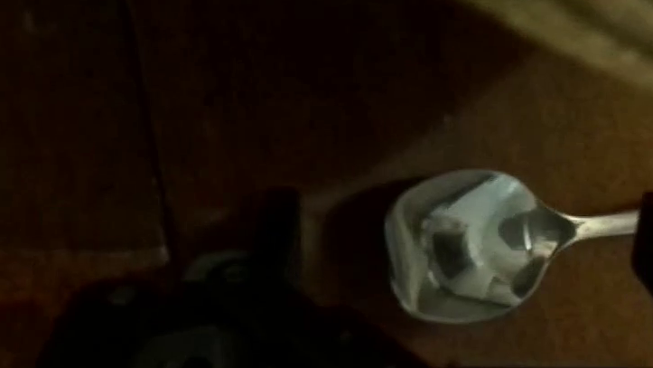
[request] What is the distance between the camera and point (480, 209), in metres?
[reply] 0.173 m.
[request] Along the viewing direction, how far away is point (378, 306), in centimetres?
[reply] 17.4 cm.
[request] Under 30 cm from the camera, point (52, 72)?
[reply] Yes.
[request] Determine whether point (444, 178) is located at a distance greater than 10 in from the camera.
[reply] No.
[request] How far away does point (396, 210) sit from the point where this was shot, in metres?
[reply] 0.171 m.
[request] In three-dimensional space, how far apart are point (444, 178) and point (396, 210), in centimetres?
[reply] 1.9 cm.
